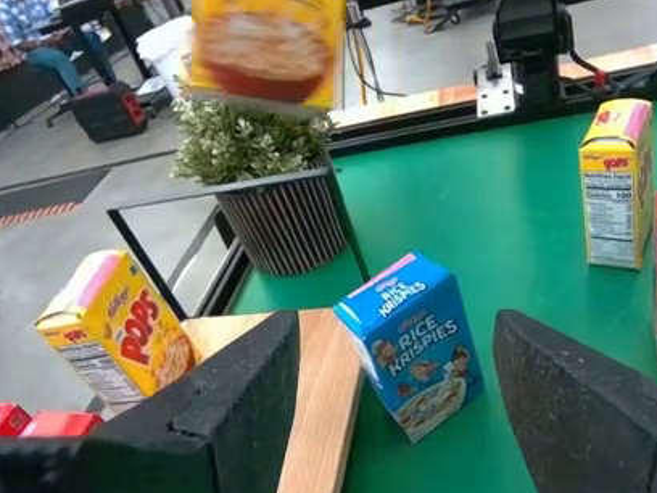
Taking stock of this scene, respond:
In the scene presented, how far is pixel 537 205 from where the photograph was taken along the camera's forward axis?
0.541 metres

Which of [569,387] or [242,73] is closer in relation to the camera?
[569,387]

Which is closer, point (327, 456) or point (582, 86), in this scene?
point (327, 456)

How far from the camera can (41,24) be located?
3.858m

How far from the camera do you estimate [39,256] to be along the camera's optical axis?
9.432ft

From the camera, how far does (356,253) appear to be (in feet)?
1.338

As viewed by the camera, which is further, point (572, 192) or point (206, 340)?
point (572, 192)

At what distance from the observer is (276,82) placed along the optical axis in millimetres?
254

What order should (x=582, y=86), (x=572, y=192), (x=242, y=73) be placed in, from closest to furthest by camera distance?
(x=242, y=73), (x=572, y=192), (x=582, y=86)

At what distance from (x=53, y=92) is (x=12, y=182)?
2047 mm

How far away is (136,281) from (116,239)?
2.524 metres

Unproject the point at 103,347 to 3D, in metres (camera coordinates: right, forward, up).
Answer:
(-0.152, 0.360, -0.068)

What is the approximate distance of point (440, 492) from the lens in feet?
1.131

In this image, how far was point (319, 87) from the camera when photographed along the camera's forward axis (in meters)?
0.255

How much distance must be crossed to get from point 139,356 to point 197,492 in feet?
1.179

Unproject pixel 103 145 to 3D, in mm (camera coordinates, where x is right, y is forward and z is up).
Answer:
(-1715, 4044, 771)

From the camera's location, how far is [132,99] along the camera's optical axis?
3.863m

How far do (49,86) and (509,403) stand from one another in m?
6.500

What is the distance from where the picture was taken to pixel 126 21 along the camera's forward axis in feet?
14.519

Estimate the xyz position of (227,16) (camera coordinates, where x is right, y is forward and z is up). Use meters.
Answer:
(-0.048, 0.248, 0.109)

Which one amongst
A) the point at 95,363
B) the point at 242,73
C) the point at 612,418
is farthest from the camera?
the point at 95,363

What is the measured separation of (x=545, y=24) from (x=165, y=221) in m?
2.361

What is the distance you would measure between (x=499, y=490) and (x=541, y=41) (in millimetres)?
500
